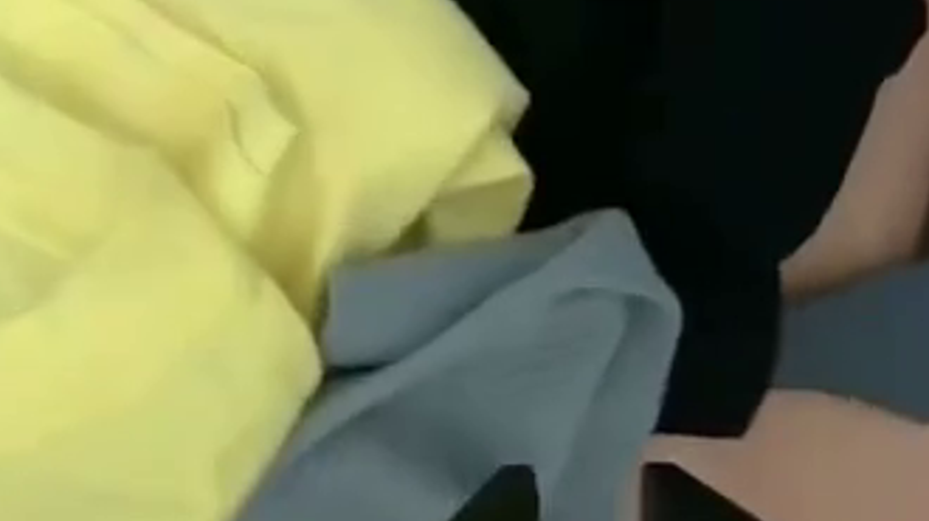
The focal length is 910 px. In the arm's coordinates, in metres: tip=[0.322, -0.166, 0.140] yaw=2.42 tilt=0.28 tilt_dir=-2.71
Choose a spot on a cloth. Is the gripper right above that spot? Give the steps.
Cloth: at (494, 339)
Spot straight below the gripper: (497, 385)
Error right in the image ≈ -0.001 m
Error up in the image ≈ 0.010 m
Image right, in the arm's axes = (cos(yaw), sin(yaw)) = (cos(2.42), sin(2.42)) = (-0.751, 0.661)
Image up, in the arm's axes = (-sin(yaw), cos(yaw)) = (-0.661, -0.751)
Move = error right × image right + error up × image up = -0.001 × (-0.751, 0.661) + 0.010 × (-0.661, -0.751) = (-0.006, -0.008) m
Goal = tip + move = (0.322, -0.166) + (-0.006, -0.008) = (0.316, -0.174) m
Length of the move = √((-0.006)² + (-0.008)²) = 0.010 m
Lined up (within 0.02 m)? 0.010 < 0.02, so yes
